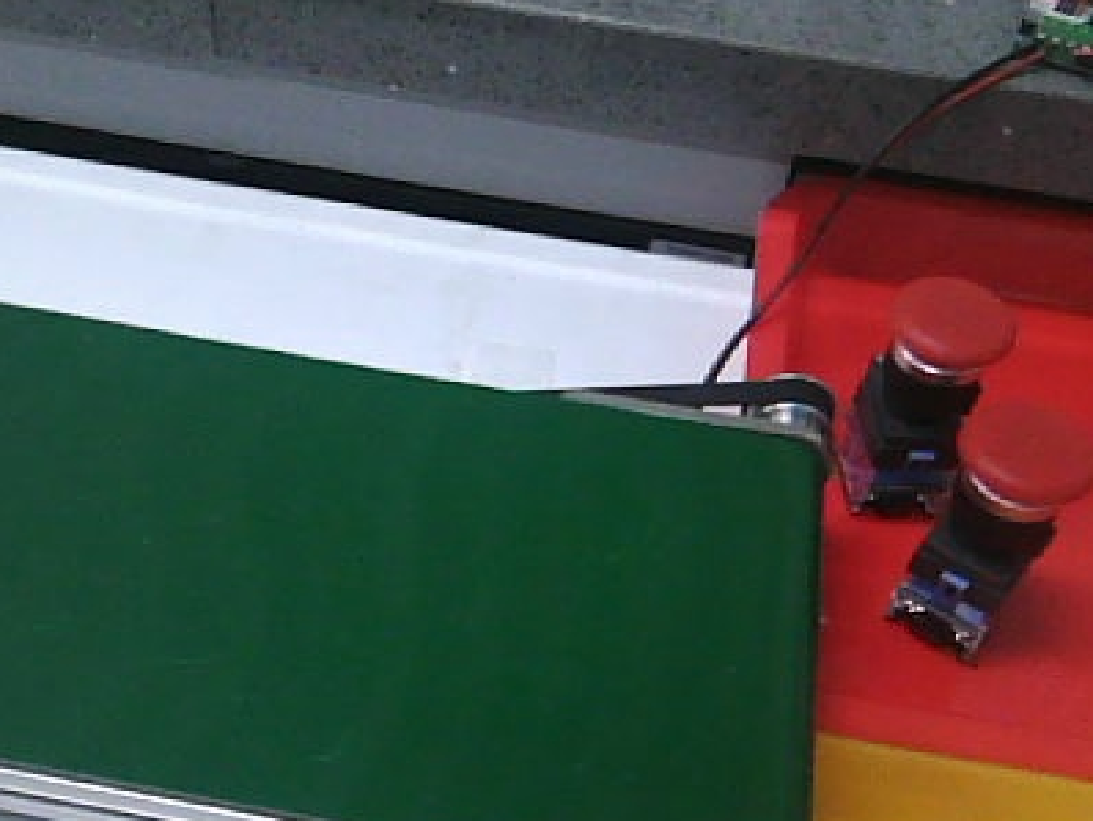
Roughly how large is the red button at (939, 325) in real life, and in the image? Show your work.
Real size ≈ 3.5 cm
Opposite edges: (893, 325), (1014, 325)
Size in the image = 1014 − 893 = 121 px
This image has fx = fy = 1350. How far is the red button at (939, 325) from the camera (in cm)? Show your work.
Depth = focal length × real size ÷ size in the image = 1350 × 3.5 ÷ 121 = 39.0 cm
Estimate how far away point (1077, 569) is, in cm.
45.0
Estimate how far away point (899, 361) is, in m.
0.42
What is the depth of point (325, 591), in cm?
34.6
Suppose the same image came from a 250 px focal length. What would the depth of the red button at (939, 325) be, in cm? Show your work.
Depth = focal length × real size ÷ size in the image = 250 × 3.5 ÷ 121 = 7.2 cm
